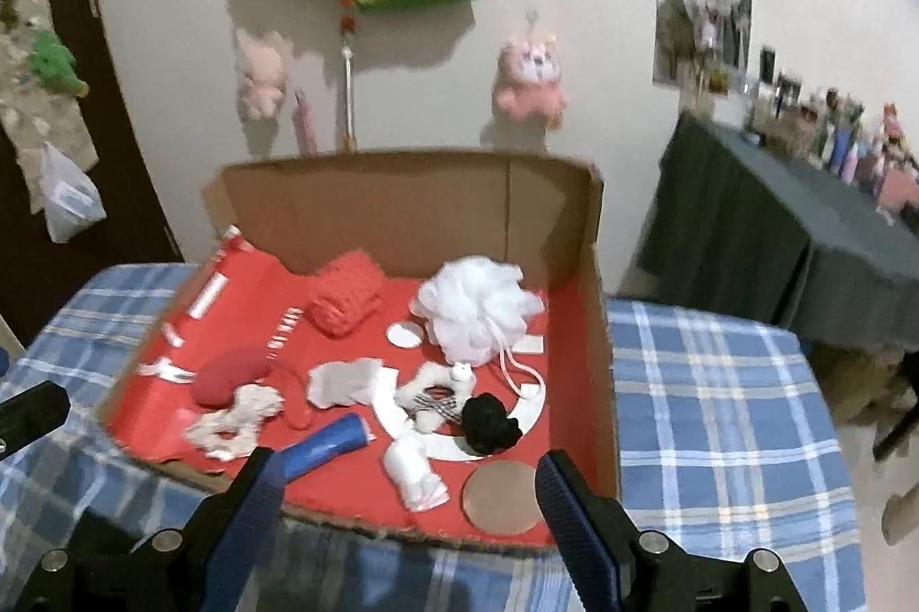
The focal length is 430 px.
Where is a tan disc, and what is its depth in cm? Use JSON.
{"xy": [501, 498], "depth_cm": 25.5}
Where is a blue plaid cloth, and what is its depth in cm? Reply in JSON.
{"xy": [721, 422], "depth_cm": 27.4}
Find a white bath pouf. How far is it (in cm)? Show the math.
Position in the image: (477, 309)
Edge pixels: (430, 339), (521, 276)
Apparent size = √((521 - 430)² + (339 - 276)²) = 111 px
Physical size ≈ 8.7 cm
Distance = focal length · physical size / apparent size = 430 · 8.7 / 111 = 33.7 cm
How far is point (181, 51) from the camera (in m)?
1.003
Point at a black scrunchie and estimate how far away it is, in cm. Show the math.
Position in the image: (490, 425)
Edge pixels: (474, 396), (500, 452)
Apparent size = √((500 - 474)² + (452 - 396)²) = 62 px
Physical size ≈ 4.2 cm
Distance = focal length · physical size / apparent size = 430 · 4.2 / 62 = 29.1 cm
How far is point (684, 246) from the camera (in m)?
0.907
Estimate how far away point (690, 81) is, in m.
0.780
